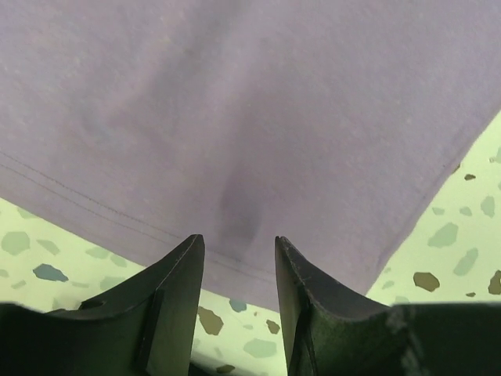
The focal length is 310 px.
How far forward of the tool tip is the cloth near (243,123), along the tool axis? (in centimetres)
6 centimetres
